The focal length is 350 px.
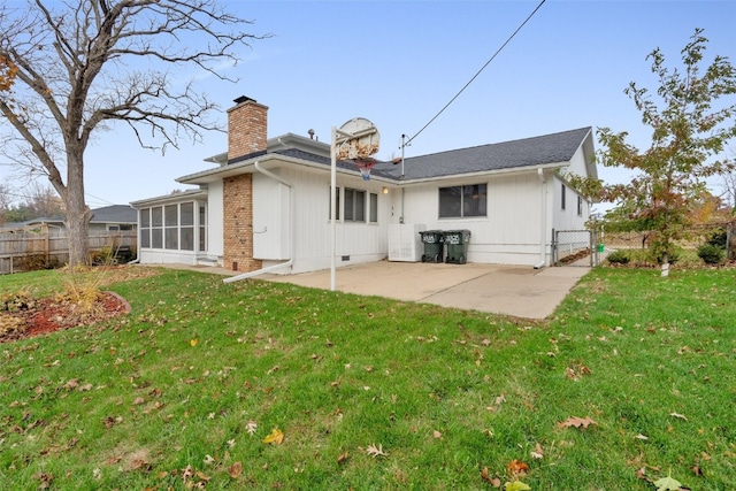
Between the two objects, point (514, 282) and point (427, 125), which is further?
point (427, 125)

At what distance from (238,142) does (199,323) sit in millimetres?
7050

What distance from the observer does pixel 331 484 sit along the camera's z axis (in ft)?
6.21

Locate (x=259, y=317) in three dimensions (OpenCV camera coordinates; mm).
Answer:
(-1514, 1009, 4812)

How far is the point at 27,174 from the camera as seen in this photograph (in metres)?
14.2

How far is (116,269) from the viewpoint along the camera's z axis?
11.1 metres

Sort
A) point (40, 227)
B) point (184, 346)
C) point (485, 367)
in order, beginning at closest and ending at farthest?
point (485, 367) → point (184, 346) → point (40, 227)

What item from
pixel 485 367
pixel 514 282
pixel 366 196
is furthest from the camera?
pixel 366 196

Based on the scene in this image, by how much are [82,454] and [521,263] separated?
975cm

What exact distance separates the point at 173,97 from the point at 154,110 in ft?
3.12

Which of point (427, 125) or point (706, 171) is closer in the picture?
point (706, 171)

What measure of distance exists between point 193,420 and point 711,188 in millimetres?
9615

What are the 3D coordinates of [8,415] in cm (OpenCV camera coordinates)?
(-299, 141, 287)

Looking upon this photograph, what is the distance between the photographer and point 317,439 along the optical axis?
227 cm

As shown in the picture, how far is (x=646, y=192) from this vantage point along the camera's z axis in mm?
7215

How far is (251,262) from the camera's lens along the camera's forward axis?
9289mm

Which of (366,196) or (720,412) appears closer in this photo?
(720,412)

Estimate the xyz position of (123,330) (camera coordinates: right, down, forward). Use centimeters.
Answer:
(-330, 115, 466)

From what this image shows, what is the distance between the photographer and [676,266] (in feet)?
27.6

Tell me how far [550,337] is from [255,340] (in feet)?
10.6

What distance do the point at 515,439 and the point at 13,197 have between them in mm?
50166

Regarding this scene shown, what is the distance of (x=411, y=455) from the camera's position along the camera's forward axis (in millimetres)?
2049

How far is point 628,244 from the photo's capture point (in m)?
8.85
